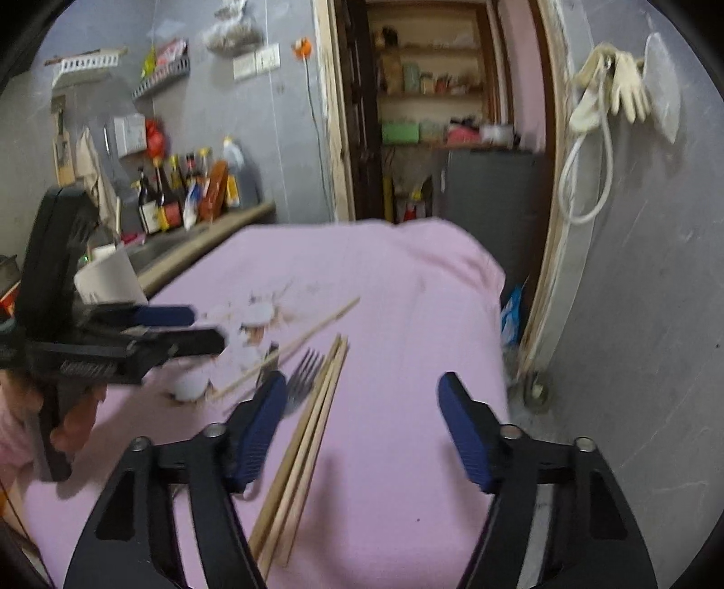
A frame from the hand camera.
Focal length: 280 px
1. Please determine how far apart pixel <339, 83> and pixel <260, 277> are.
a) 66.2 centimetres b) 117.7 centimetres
a) 66.2 centimetres
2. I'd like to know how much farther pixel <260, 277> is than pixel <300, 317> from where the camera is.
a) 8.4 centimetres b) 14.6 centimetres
a) 8.4 centimetres
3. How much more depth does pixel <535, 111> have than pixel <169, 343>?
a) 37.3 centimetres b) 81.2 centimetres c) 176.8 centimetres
b) 81.2 centimetres
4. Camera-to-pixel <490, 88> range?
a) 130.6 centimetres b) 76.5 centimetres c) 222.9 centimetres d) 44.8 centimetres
a) 130.6 centimetres
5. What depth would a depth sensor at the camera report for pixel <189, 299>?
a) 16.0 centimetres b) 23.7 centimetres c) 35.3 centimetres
c) 35.3 centimetres
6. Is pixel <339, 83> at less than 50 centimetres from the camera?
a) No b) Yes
a) No
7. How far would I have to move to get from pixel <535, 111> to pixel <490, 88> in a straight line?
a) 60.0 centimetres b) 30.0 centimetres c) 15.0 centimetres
a) 60.0 centimetres
